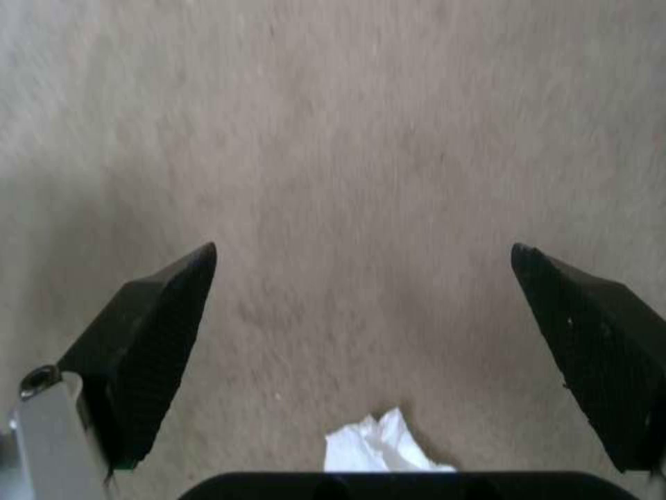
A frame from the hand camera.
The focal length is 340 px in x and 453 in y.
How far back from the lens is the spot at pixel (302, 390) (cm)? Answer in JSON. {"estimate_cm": 27.0}
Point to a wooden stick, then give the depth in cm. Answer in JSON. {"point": null, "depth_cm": null}
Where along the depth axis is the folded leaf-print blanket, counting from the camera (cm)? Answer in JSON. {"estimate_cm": null}
